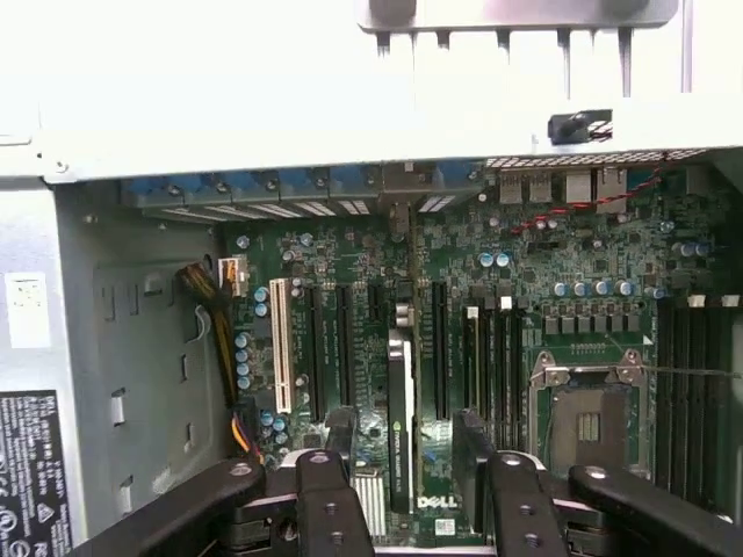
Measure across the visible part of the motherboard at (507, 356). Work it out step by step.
Actual size: about 27.6 cm
Edges: (238, 382), (663, 342)
Size in pixels = sqrt((663 - 238)^2 + (382 - 342)^2) = 427 px
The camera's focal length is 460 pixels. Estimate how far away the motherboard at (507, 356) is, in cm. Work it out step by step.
Distance from the camera = focal length * actual size / size in pixels = 460 * 27.6 / 427 = 29.7 cm
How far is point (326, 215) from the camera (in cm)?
27.6
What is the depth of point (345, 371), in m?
0.300
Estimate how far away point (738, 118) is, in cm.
13.9
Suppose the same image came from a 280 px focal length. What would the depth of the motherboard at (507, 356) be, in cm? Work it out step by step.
Distance from the camera = focal length * actual size / size in pixels = 280 * 27.6 / 427 = 18.1 cm
